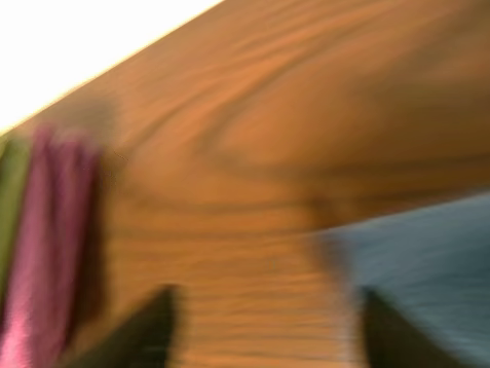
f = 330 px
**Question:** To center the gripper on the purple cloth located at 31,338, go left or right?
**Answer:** Left.

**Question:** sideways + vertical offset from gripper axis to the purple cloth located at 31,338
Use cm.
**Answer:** Left 12.3 centimeters, down 7.7 centimeters.

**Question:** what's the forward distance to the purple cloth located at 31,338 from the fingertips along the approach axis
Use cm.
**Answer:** 4.9 centimeters.

